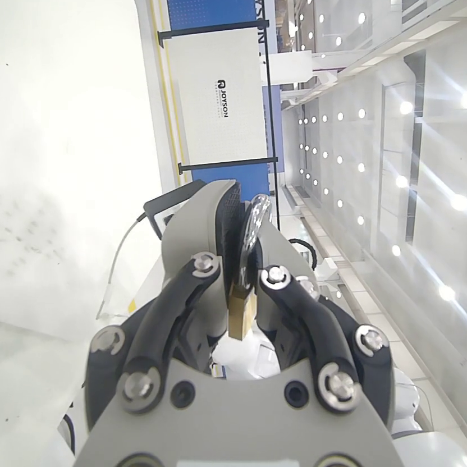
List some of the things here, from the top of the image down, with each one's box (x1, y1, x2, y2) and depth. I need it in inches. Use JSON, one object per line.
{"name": "white partition panel", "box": [166, 28, 267, 164], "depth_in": 109.2}
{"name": "blue partition panel", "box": [191, 164, 269, 201], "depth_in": 122.7}

